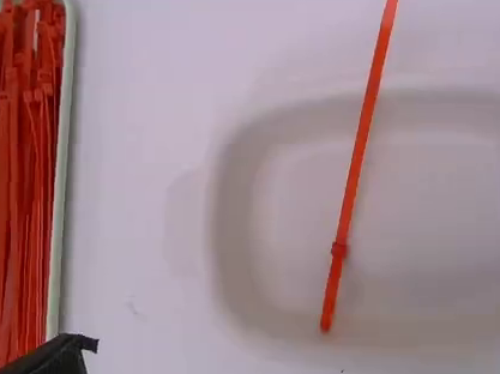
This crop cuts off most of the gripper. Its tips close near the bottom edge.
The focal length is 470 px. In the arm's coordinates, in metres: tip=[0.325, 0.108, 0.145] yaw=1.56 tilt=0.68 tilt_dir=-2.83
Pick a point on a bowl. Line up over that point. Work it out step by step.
Bowl: at (459, 219)
Spot straight below the gripper: (389, 307)
Offset right in the image ≈ 0.041 m
Offset up in the image ≈ 0.047 m
Image right, in the arm's axes = (cos(yaw), sin(yaw)) = (cos(1.56), sin(1.56)) = (0.011, 1.000)
Image up, in the arm's axes = (-sin(yaw), cos(yaw)) = (-1.000, 0.011)
Move = offset right × image right + offset up × image up = 0.041 × (0.011, 1.000) + 0.047 × (-1.000, 0.011) = (-0.047, 0.042) m
Target = tip + move = (0.325, 0.108) + (-0.047, 0.042) = (0.278, 0.150) m
Distance to move = √((-0.047)² + 0.042²) = 0.063 m
Lined up to begin with (within 0.02 m)? 0.063 ≥ 0.02, so no
